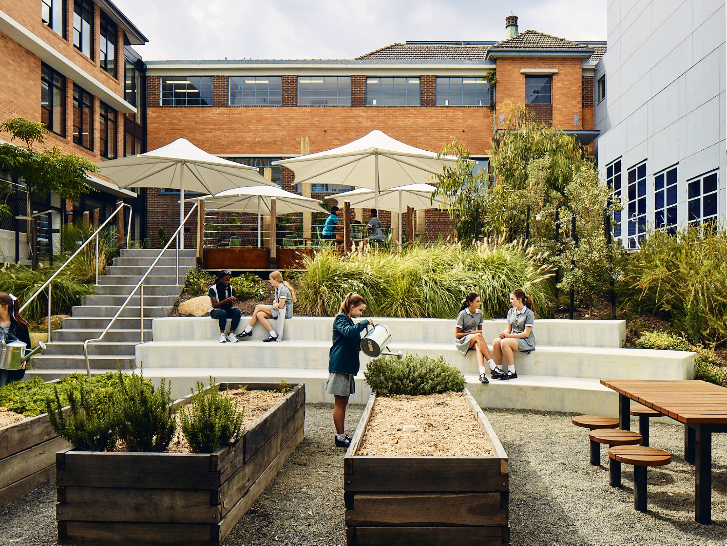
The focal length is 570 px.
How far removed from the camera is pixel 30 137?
1415cm

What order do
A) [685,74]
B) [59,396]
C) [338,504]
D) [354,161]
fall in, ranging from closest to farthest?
[338,504] → [59,396] → [354,161] → [685,74]

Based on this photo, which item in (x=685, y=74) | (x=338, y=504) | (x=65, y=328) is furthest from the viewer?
(x=685, y=74)

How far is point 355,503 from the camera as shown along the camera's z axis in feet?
11.1

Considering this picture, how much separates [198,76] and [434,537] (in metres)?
23.7

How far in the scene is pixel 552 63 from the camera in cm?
2325

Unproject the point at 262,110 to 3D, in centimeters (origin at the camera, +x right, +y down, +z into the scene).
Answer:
(-412, -662, 2353)

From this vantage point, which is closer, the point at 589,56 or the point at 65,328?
the point at 65,328

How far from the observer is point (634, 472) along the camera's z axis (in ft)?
13.9

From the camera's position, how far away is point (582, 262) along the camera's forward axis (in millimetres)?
9509

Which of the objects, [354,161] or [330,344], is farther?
[354,161]

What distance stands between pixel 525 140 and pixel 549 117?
10.2 metres

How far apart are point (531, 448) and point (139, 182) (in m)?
11.1

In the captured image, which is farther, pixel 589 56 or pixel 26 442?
pixel 589 56

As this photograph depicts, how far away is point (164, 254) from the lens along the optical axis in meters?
12.3

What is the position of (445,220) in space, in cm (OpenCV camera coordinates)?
(329, -208, 2287)

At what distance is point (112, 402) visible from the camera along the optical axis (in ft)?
13.3

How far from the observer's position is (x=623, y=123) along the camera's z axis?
19.9 meters

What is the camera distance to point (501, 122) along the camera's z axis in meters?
22.5

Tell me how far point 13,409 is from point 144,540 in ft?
7.05

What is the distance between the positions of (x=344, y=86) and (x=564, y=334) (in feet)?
58.6

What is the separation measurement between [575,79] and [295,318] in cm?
1912

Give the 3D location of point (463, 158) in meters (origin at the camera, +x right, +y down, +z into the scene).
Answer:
(2.20, -2.52, 12.63)
